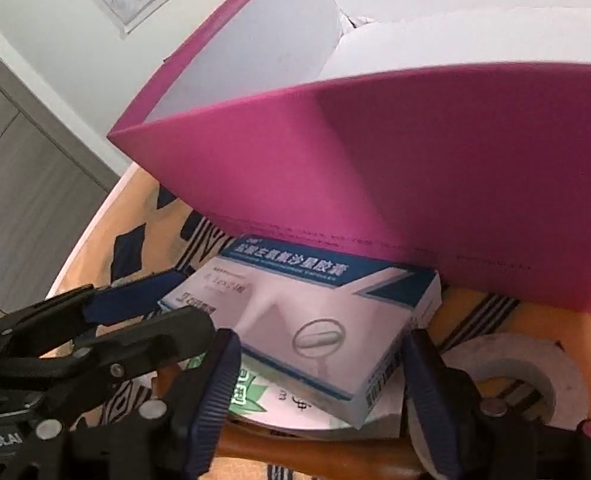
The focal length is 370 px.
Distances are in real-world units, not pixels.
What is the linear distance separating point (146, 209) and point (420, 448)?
322 mm

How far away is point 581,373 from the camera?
0.284ft

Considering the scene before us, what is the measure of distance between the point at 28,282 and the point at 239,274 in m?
1.347

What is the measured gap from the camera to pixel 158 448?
6.6cm

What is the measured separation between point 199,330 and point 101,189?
1.377 meters

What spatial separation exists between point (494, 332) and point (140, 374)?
0.423 feet

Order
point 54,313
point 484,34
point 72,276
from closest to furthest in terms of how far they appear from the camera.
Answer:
point 54,313
point 484,34
point 72,276

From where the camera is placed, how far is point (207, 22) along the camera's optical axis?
0.209m

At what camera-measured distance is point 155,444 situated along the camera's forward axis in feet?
0.217

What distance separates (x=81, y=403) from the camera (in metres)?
0.093

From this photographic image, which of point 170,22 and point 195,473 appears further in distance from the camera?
point 170,22

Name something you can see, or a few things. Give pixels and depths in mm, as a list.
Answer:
- tape roll [525, 378]: 104 mm
- medicine carton [322, 330]: 125 mm

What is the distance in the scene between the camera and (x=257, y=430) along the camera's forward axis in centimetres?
13.7

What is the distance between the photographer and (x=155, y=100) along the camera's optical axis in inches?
7.65

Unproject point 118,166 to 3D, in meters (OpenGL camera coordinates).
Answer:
(-0.692, 0.285, -1.295)

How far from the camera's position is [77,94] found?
3.137ft

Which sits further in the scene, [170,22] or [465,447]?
[170,22]

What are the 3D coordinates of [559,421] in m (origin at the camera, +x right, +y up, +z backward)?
(0.078, -0.055, -0.079)
